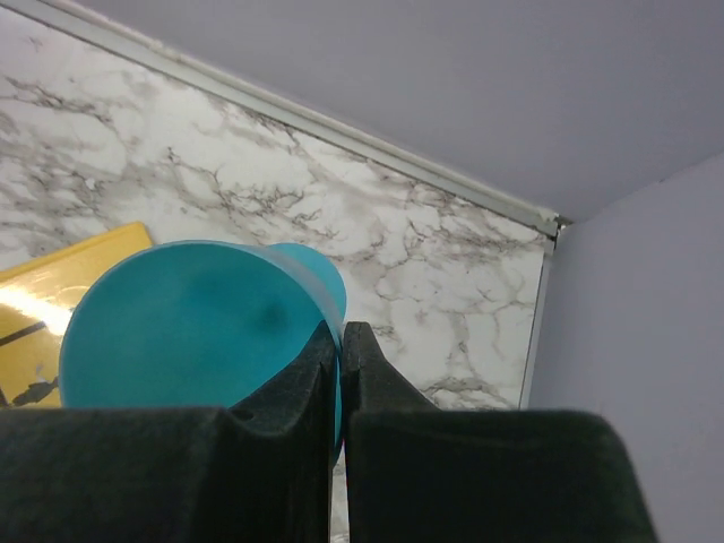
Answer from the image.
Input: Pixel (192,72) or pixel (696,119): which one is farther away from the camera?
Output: pixel (192,72)
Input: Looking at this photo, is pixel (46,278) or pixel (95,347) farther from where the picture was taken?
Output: pixel (46,278)
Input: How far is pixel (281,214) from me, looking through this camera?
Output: 484 mm
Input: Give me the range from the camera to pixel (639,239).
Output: 490 mm
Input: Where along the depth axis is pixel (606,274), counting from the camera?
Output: 520 mm
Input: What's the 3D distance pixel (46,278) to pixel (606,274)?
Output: 582 mm
